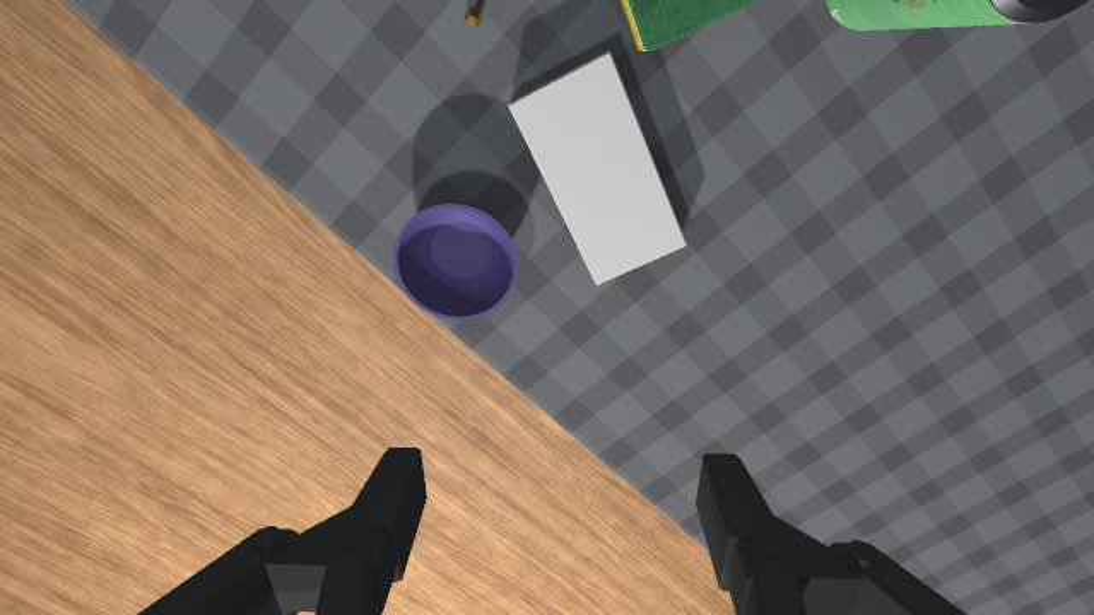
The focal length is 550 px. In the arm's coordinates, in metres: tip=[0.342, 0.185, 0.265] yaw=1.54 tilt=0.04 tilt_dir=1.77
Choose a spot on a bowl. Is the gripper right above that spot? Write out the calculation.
Bowl: pixel (455, 262)
Going straight down, the gripper lands at: (549, 191)
Offset right in the picture ≈ -0.066 m
Offset up in the picture ≈ -0.049 m
Picture right, in the arm's axes = (cos(yaw), sin(yaw)) = (cos(1.54), sin(1.54)) = (0.031, 1.000)
Picture up, in the arm's axes = (-sin(yaw), cos(yaw)) = (-1.000, 0.031)
Move = offset right × picture right + offset up × picture up = -0.066 × (0.031, 1.000) + (-0.049) × (-1.000, 0.031) = (0.047, -0.068) m
New position = tip + move = (0.342, 0.185) + (0.047, -0.068) = (0.389, 0.117) m
Distance to move = √(0.047² + (-0.068)²) = 0.083 m
Lined up (within 0.02 m)? 0.083 ≥ 0.02, so no
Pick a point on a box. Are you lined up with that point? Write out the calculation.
Box: pixel (599, 168)
Going straight down, the gripper lands at: (549, 191)
Offset right in the picture ≈ 0.030 m
Offset up in the picture ≈ 0.020 m
Picture right, in the arm's axes = (cos(yaw), sin(yaw)) = (cos(1.54), sin(1.54)) = (0.031, 1.000)
Picture up, in the arm's axes = (-sin(yaw), cos(yaw)) = (-1.000, 0.031)
Move = offset right × picture right + offset up × picture up = 0.030 × (0.031, 1.000) + 0.020 × (-1.000, 0.031) = (-0.019, 0.031) m
New position = tip + move = (0.342, 0.185) + (-0.019, 0.031) = (0.323, 0.216) m
Distance to move = √((-0.019)² + 0.031²) = 0.036 m
Lined up (within 0.02 m)? 0.036 ≥ 0.02, so no
